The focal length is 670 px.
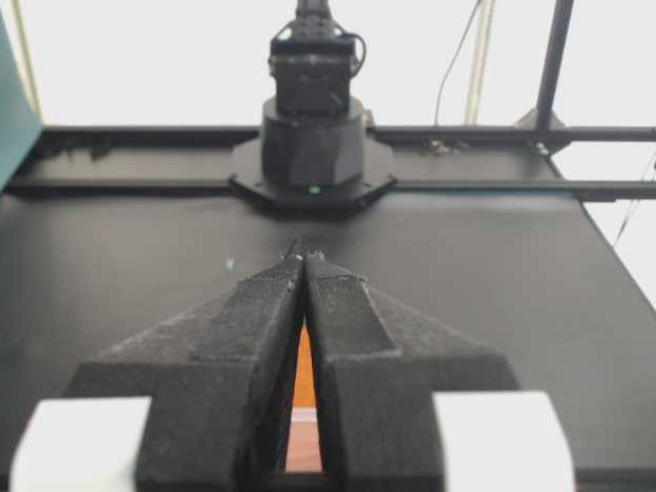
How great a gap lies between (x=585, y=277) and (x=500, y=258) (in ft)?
0.283

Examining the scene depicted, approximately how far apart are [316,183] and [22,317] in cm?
35.4

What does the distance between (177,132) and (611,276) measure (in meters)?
0.616

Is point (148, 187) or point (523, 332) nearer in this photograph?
point (523, 332)

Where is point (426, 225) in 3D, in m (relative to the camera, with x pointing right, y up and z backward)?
(0.113, 0.024, -0.770)

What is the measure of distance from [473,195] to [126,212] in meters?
0.426

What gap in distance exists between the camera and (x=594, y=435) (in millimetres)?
503

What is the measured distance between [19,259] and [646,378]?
616 millimetres

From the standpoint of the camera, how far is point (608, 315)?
63.3cm

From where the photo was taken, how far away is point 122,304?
0.632 m

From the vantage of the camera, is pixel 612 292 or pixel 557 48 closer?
pixel 612 292

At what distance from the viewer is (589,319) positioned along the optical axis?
625 mm

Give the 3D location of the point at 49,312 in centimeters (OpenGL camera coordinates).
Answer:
(-26.1, -6.2, -62.2)

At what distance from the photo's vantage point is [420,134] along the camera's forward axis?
0.993m

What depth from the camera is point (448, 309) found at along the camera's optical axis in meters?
0.631

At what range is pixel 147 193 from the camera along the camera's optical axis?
32.91 inches

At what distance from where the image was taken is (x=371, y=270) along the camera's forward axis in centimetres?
68.3

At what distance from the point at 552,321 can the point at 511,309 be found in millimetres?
38

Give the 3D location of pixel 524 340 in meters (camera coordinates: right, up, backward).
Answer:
(0.175, -0.084, -0.597)

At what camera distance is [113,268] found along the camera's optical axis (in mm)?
688

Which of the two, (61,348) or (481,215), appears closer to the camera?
(61,348)
